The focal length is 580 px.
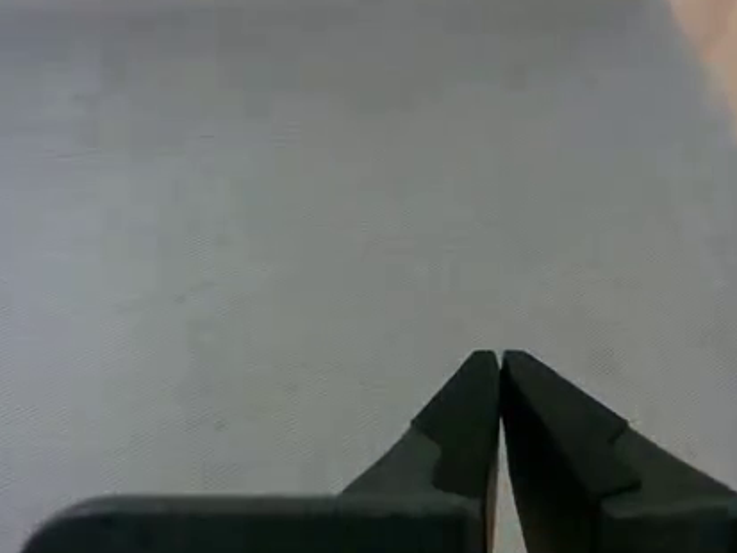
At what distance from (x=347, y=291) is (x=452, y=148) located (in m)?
0.074

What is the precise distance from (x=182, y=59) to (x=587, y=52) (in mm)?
173

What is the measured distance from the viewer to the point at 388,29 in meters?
0.244

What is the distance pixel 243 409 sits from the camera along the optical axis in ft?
0.573

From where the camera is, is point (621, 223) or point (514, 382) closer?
point (514, 382)

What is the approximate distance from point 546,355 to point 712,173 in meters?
0.120

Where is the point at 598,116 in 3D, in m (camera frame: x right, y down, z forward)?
(0.099, -0.069, 0.238)

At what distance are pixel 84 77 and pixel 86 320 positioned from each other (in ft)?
0.297

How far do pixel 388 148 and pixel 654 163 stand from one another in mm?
114

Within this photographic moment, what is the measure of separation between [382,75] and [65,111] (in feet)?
0.370

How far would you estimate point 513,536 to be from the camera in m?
0.165

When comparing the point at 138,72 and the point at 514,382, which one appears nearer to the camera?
the point at 514,382

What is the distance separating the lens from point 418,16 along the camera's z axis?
0.250 metres

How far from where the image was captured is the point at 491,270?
0.203m

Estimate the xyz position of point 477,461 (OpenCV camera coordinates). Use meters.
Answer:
(0.012, 0.021, 0.064)

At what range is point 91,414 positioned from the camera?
0.170 meters

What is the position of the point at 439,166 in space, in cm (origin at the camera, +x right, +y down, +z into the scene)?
(2.8, -4.2, 21.9)

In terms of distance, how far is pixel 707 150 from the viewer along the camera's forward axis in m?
0.236

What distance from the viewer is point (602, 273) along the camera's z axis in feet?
0.681

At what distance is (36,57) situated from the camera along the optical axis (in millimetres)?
216

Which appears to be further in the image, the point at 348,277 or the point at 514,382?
the point at 348,277
